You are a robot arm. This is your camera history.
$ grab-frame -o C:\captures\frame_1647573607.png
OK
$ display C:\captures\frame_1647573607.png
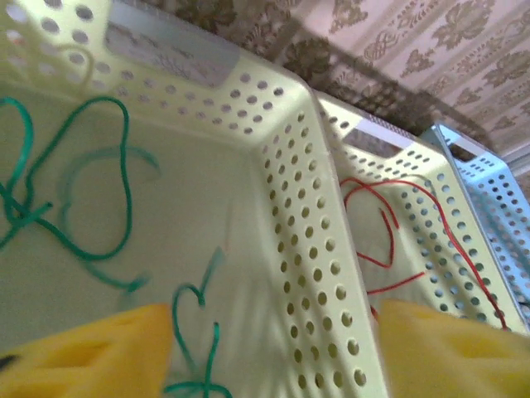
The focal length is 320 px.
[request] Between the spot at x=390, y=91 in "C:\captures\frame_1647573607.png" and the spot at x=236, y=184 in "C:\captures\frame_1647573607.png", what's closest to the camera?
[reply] The spot at x=236, y=184 in "C:\captures\frame_1647573607.png".
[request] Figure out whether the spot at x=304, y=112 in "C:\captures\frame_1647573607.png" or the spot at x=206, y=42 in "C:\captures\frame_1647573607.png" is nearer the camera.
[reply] The spot at x=206, y=42 in "C:\captures\frame_1647573607.png".
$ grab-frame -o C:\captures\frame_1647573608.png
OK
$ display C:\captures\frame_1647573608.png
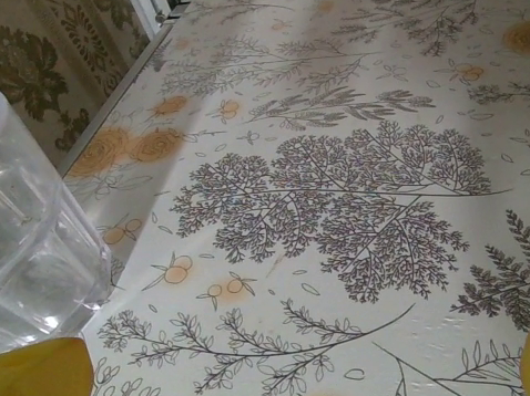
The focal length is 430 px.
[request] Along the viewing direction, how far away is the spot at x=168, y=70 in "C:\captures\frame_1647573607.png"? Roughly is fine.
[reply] Around 213 mm.
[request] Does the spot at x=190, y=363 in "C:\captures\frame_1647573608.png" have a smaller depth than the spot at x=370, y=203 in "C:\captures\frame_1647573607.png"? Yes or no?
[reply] Yes.
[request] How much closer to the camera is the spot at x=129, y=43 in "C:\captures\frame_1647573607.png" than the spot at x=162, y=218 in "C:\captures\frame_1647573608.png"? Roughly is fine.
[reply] 33 mm.
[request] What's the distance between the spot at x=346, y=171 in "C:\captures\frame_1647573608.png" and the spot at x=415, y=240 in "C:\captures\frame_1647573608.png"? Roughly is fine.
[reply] Around 54 mm.
